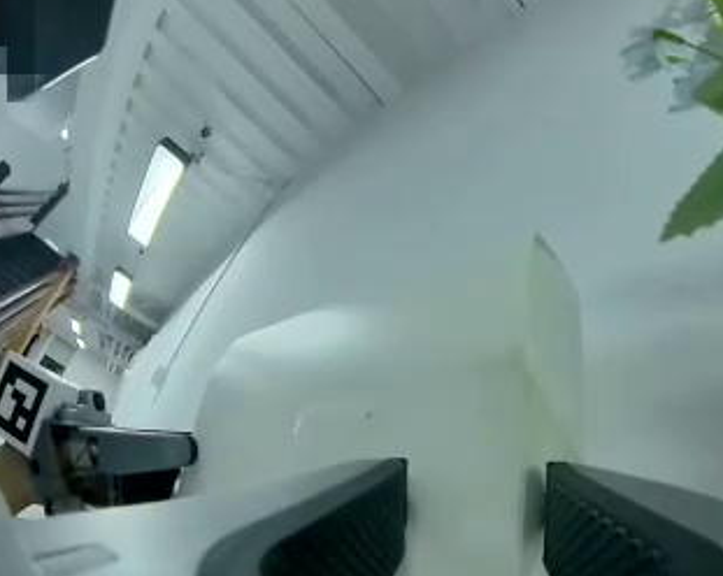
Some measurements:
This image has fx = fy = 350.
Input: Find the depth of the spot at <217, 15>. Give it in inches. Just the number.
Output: 57.9
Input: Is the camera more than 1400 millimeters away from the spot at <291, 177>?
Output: Yep.
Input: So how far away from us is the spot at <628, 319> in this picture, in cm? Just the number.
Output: 15.2
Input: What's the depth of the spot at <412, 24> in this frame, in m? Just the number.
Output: 1.209
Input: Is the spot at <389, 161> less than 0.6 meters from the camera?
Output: Nope.
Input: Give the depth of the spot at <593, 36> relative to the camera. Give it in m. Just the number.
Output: 0.419
